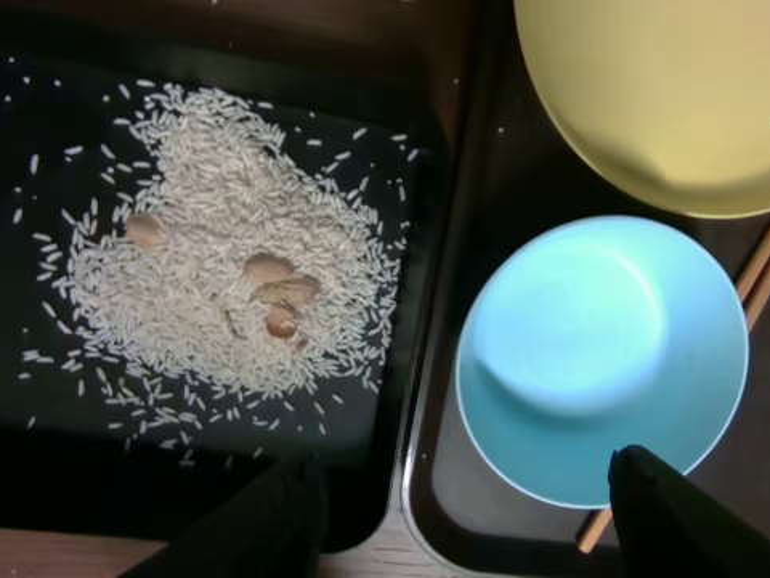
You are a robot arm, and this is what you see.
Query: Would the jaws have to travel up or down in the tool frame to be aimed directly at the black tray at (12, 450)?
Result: Down
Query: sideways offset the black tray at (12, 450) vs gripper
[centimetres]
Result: 19.8 centimetres to the left
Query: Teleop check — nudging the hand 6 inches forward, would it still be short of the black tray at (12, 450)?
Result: No
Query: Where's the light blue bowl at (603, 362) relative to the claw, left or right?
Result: Right
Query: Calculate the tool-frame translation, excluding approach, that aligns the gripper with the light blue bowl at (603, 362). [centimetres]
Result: 6.7 centimetres to the right, 6.8 centimetres down
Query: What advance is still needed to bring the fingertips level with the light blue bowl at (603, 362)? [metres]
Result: 0.137 metres
